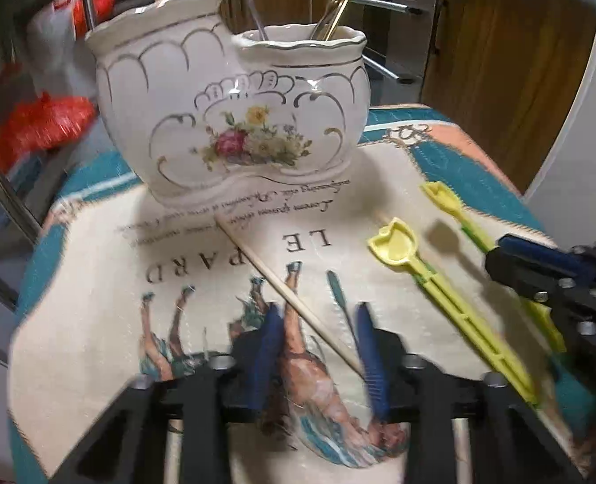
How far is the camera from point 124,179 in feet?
0.653

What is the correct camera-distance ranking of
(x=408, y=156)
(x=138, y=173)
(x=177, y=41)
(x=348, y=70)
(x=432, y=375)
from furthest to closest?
(x=408, y=156), (x=138, y=173), (x=348, y=70), (x=177, y=41), (x=432, y=375)

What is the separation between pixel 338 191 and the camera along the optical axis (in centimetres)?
18.0

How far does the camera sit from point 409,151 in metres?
0.208

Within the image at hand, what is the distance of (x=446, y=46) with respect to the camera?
0.421 m

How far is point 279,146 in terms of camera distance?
152mm

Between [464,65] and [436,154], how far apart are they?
16.35 inches

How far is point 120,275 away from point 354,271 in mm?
142

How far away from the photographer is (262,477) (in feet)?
0.264

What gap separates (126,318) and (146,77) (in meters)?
0.125

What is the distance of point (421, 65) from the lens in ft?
1.753

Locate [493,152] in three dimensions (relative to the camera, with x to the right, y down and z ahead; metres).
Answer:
(0.378, -0.179, 0.412)

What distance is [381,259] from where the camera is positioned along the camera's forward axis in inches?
5.65

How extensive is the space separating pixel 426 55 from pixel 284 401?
72.6 cm

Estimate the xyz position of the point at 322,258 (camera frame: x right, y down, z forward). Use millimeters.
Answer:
(13, 9, 148)

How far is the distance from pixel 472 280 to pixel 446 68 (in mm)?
570

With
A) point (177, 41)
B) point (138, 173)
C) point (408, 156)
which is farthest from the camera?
point (408, 156)

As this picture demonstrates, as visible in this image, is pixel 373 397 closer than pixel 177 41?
Yes

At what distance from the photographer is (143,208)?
177mm

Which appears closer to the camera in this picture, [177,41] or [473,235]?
[177,41]

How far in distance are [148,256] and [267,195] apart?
87 mm

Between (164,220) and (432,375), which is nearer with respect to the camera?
(432,375)

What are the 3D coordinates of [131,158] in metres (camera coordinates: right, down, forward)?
(-0.099, -0.049, 0.135)
